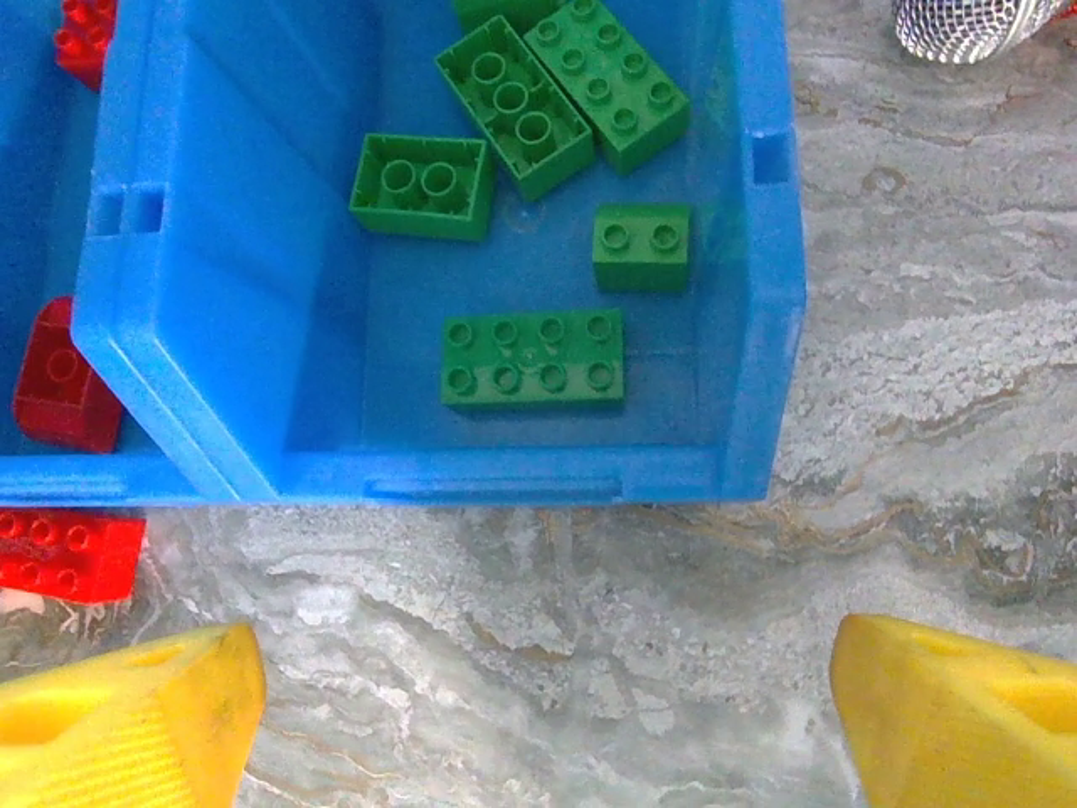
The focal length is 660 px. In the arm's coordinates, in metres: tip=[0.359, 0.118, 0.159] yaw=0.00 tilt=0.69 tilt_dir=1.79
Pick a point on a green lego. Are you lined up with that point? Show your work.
Green lego: pixel (507, 361)
Where the gripper would land if lowered straight down: (617, 595)
Gap right in the picture ≈ -0.033 m
Gap up in the picture ≈ 0.081 m
Picture right, in the arm's axes = (cos(yaw), sin(yaw)) = (cos(0.00), sin(0.00)) = (1.000, 0.000)
Picture up, in the arm's axes = (-sin(yaw), cos(yaw)) = (0.000, 1.000)
Move = gap right × picture right + gap up × picture up = -0.033 × (1.000, 0.000) + 0.081 × (0.000, 1.000) = (-0.033, 0.081) m
Target = tip + move = (0.359, 0.118) + (-0.033, 0.081) = (0.326, 0.199) m
Distance to move = √((-0.033)² + 0.081²) = 0.087 m
Lined up (within 0.02 m)? 0.087 ≥ 0.02, so no
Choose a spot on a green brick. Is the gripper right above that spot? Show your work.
Green brick: pixel (636, 110)
Where the gripper would land if lowered straight down: (617, 595)
Gap right in the picture ≈ 0.016 m
Gap up in the picture ≈ 0.171 m
Picture right, in the arm's axes = (cos(yaw), sin(yaw)) = (cos(0.00), sin(0.00)) = (1.000, 0.000)
Picture up, in the arm's axes = (-sin(yaw), cos(yaw)) = (0.000, 1.000)
Move = gap right × picture right + gap up × picture up = 0.016 × (1.000, 0.000) + 0.171 × (0.000, 1.000) = (0.016, 0.171) m
Target = tip + move = (0.359, 0.118) + (0.016, 0.171) = (0.375, 0.289) m
Distance to move = √(0.016² + 0.171²) = 0.172 m
Lined up (within 0.02 m)? 0.172 ≥ 0.02, so no
